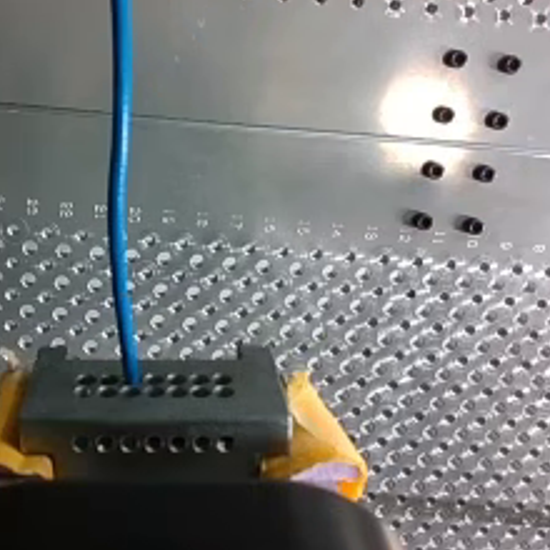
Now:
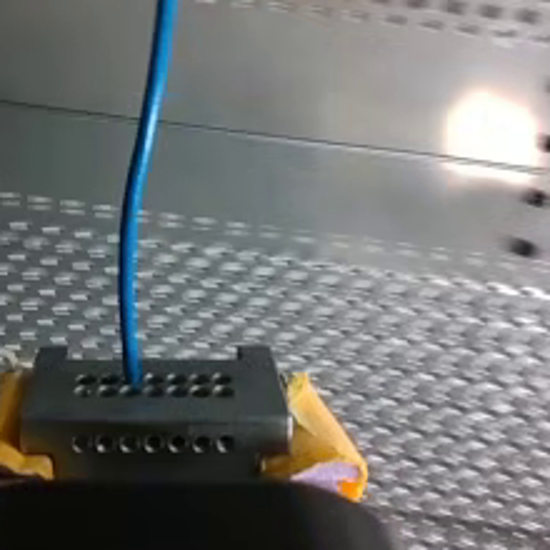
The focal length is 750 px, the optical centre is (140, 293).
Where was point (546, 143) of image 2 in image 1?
[440, 114]
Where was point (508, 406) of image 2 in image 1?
[407, 377]
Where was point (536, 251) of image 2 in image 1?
[431, 222]
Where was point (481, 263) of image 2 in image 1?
[379, 237]
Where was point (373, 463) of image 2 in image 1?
hidden
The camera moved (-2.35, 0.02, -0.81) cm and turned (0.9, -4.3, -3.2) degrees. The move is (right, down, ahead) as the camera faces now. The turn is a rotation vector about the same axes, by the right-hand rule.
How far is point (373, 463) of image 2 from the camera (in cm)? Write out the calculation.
In image 1: hidden, so can't triangulate
Depth by eye ≈ 49.0 cm
